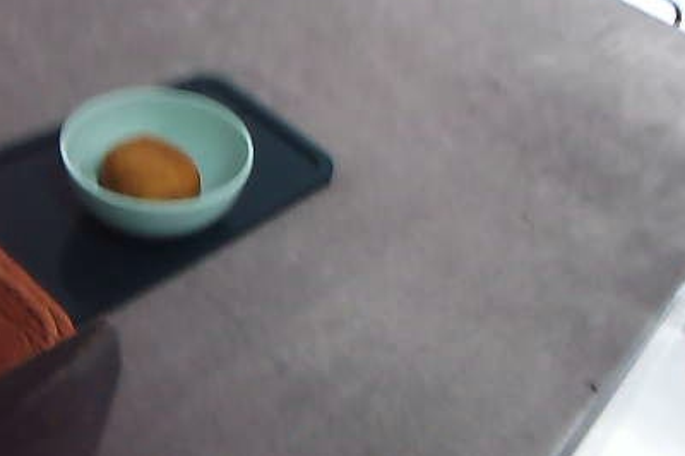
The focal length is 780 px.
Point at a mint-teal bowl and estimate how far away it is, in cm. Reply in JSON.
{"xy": [189, 120], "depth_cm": 56.7}
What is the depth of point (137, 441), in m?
0.42
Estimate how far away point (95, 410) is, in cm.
11.4
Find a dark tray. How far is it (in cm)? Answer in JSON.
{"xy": [14, 189], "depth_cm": 53.0}
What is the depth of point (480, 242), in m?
0.61
